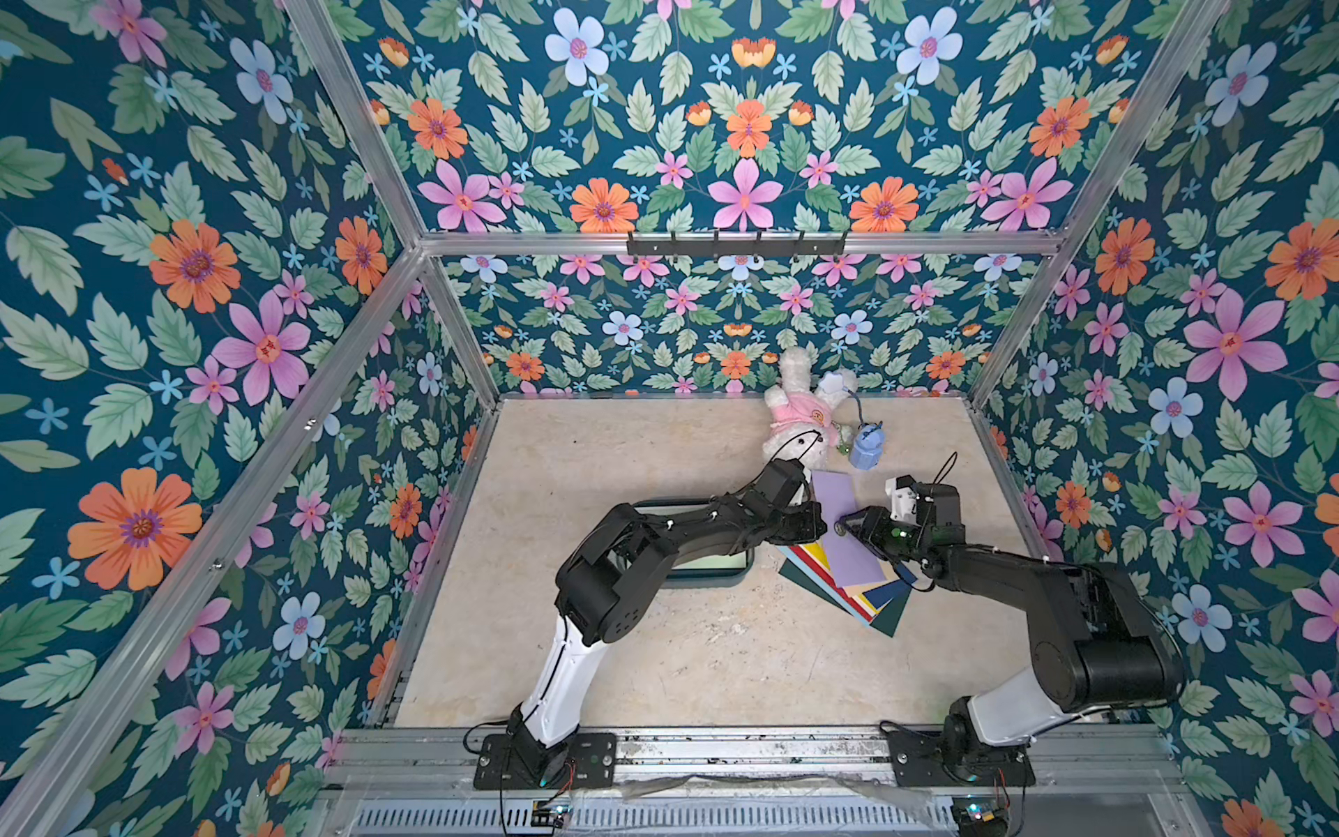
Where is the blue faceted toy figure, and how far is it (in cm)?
(870, 439), 103.0 cm
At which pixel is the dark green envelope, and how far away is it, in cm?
(887, 623), 88.7 cm
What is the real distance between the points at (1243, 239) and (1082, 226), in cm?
28.1
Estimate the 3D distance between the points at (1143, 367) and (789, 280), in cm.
60.5
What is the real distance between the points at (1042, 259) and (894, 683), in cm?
83.1
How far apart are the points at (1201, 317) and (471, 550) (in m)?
1.23
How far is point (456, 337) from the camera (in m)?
1.10
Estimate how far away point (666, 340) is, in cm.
114.1
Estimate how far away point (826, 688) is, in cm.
81.8
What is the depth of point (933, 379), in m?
1.23
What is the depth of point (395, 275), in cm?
87.8
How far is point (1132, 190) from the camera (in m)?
0.82
